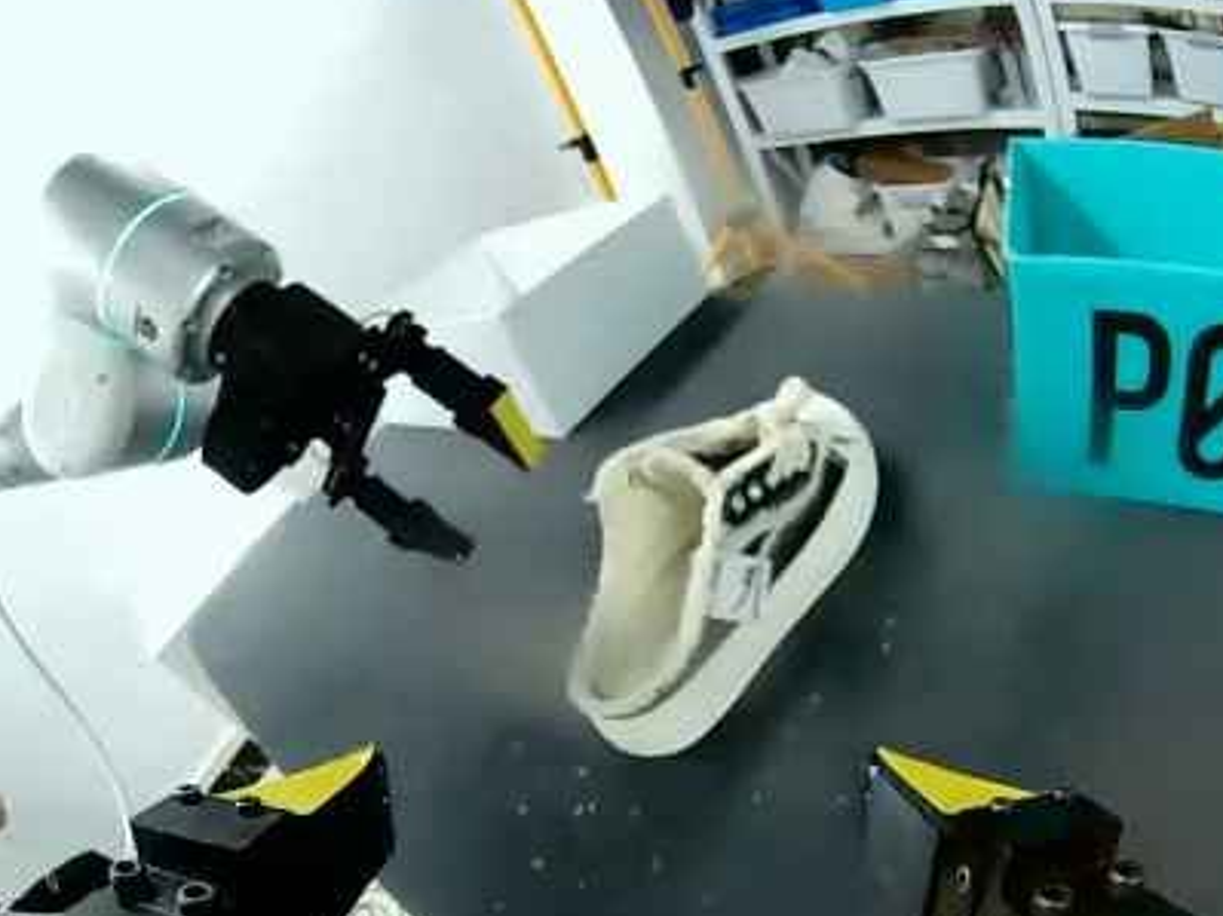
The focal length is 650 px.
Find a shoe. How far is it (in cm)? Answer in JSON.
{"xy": [734, 516], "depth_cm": 32.3}
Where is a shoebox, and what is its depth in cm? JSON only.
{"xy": [556, 301], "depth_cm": 57.5}
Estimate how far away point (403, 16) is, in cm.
136.6
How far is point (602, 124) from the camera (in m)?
1.913
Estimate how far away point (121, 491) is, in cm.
121.3
